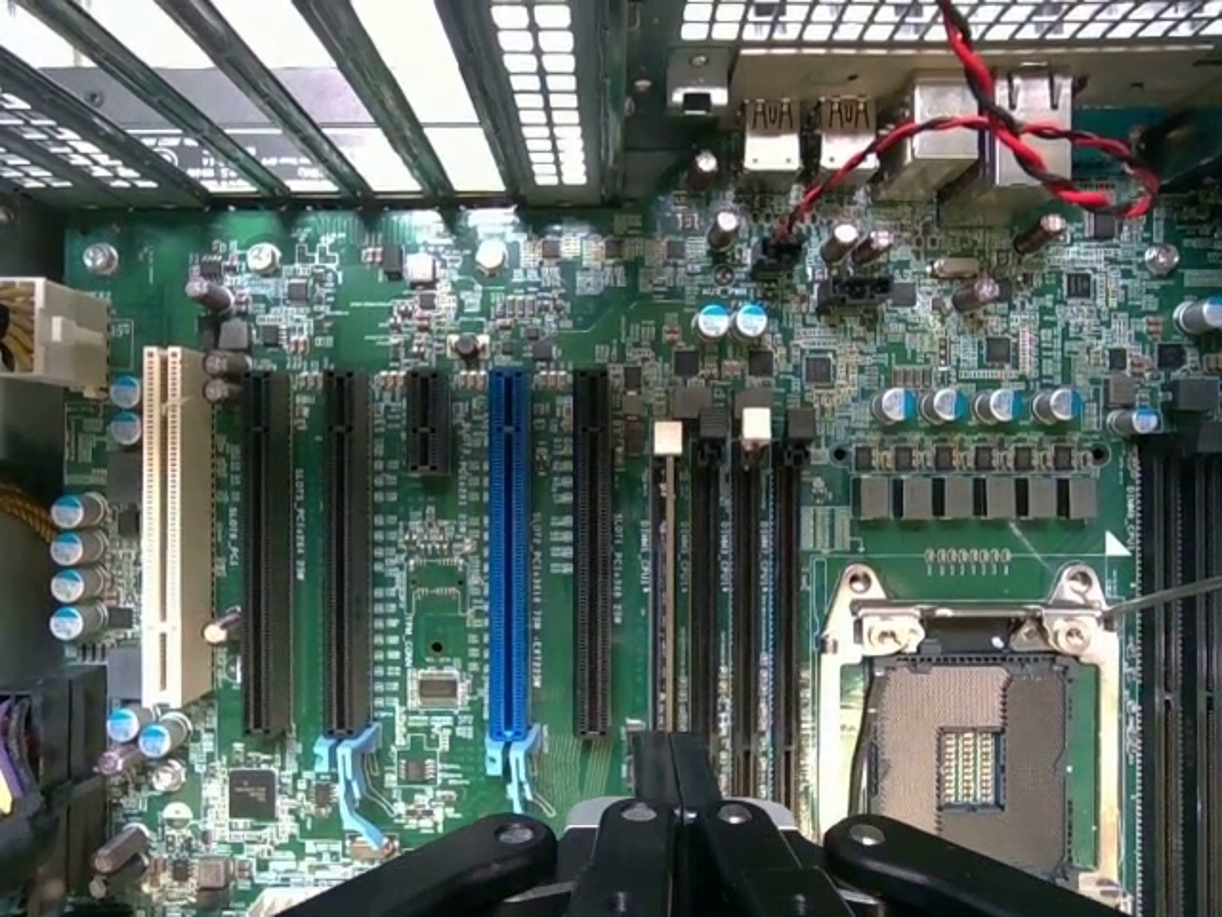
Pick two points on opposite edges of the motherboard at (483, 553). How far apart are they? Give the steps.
Real size ≈ 27.0 cm
Endpoints: (69, 557), (1138, 547)
Size in pixels = √((1138 − 69)² + (557 − 547)²) = 1069 px
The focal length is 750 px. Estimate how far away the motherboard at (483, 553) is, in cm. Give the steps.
Depth = focal length × real size / size in pixels = 750 × 27.0 / 1069 = 18.9 cm
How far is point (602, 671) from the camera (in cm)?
18.6
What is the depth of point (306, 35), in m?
0.120
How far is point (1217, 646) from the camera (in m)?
0.187
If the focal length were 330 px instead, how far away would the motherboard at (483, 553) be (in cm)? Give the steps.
Depth = focal length × real size / size in pixels = 330 × 27.0 / 1069 = 8.3 cm
